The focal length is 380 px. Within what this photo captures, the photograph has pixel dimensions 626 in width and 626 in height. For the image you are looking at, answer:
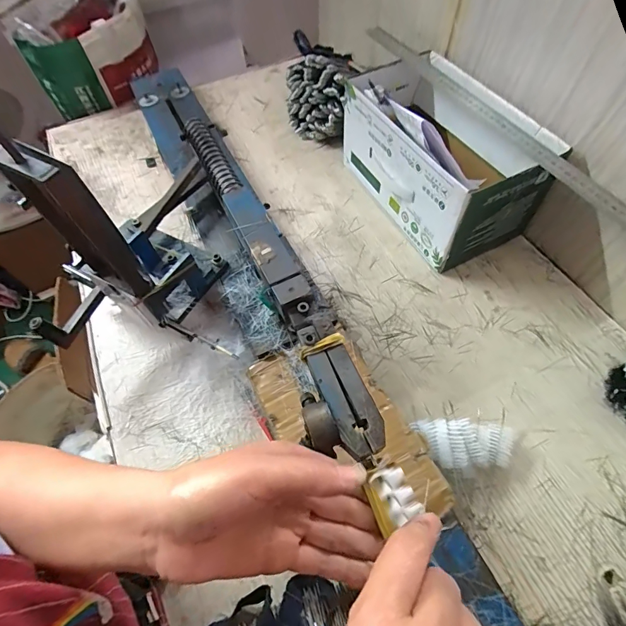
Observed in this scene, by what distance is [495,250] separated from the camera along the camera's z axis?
53.1 cm

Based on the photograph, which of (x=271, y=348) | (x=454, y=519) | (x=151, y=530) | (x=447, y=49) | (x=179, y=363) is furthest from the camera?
(x=447, y=49)

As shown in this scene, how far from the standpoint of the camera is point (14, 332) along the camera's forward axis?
1317mm

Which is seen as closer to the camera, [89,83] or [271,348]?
[271,348]

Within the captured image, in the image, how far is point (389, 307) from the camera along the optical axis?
0.498m

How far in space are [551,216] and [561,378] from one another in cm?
21.5

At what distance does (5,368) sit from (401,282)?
1.404 m

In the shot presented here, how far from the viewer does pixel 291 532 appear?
241 mm

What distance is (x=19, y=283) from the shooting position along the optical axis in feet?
4.335

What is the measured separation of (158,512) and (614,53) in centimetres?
56.0

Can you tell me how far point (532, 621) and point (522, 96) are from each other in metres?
0.568

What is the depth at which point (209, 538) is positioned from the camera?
21.3 cm

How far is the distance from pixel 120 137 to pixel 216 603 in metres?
0.771

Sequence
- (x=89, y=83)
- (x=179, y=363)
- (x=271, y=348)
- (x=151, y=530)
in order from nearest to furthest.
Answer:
(x=151, y=530) < (x=271, y=348) < (x=179, y=363) < (x=89, y=83)

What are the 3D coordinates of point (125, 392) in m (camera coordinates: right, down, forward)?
(-0.226, 0.095, 0.456)

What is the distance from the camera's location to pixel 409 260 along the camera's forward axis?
531 mm

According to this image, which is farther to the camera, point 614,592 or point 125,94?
point 125,94

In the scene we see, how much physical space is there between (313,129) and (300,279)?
17.37 inches

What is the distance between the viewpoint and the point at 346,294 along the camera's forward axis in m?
0.513

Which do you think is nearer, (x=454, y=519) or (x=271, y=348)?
(x=454, y=519)

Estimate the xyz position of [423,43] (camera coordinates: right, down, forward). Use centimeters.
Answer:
(16.6, -40.4, 56.9)

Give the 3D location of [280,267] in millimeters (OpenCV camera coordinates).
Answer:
(-29, -41, 342)

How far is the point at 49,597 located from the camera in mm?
209
